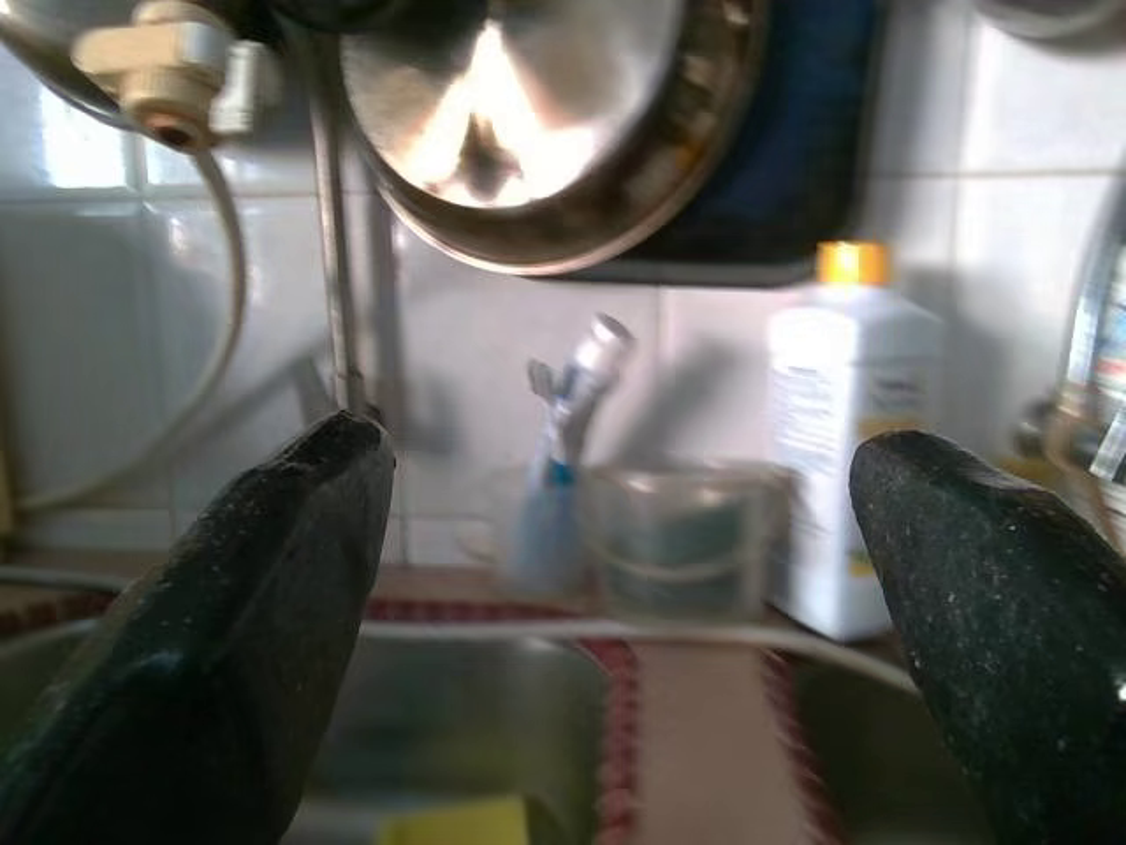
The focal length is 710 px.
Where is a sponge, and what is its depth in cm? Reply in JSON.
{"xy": [495, 819], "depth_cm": 43.3}
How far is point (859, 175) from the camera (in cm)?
40.9
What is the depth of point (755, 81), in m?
0.39
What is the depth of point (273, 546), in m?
0.07
